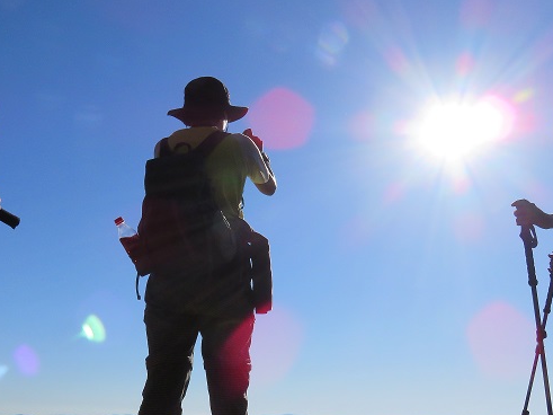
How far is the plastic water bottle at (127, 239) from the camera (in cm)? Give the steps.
Opposite edges: (120, 216), (134, 262)
Actual span ≈ 29.4 cm
Span in the image = √((134 − 120)² + (262 − 216)²) = 48 px
Focal length ≈ 610 px
Depth = focal length × actual span / span in the image = 610 × 29.4 / 48 = 373.6 cm
